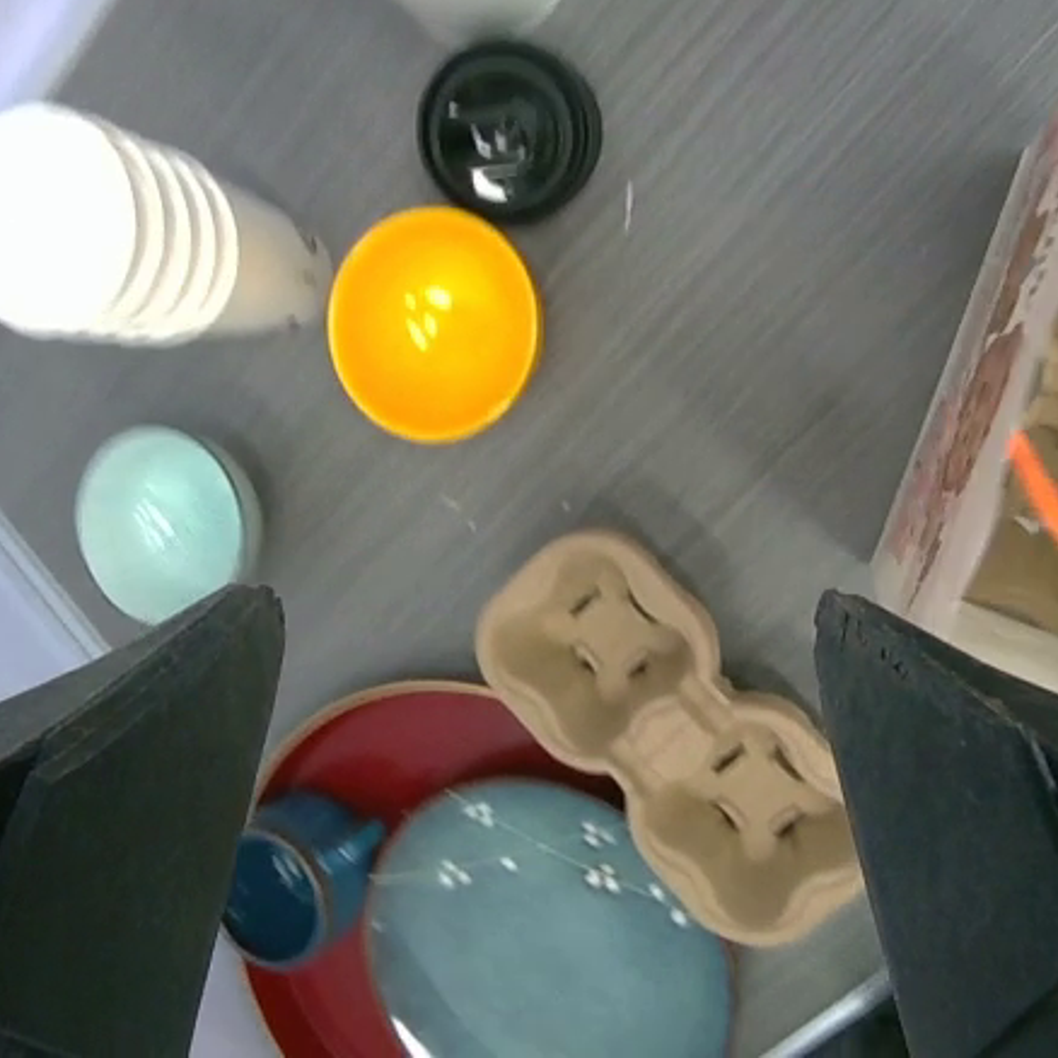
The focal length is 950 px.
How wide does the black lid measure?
It's about 89 millimeters across.
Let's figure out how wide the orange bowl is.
Around 112 millimeters, I'd say.
